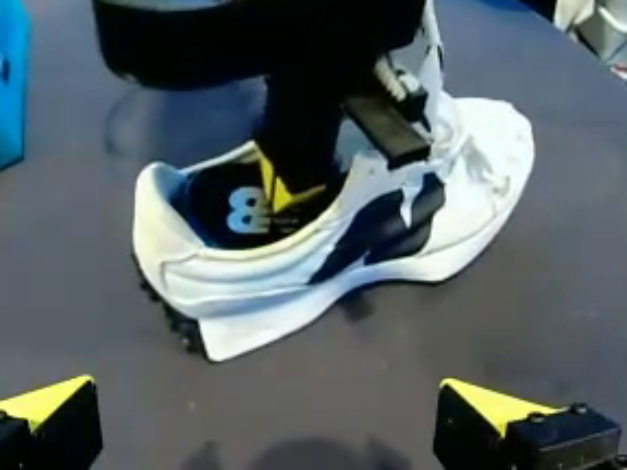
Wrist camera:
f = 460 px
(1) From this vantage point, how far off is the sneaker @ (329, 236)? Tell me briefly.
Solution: Roughly 229 millimeters.
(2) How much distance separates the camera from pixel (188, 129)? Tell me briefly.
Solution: The camera is 397 millimeters from pixel (188, 129).
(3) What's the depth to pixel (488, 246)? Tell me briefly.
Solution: It's roughly 317 millimeters from the lens.
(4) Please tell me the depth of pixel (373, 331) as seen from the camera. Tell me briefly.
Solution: About 284 millimeters.
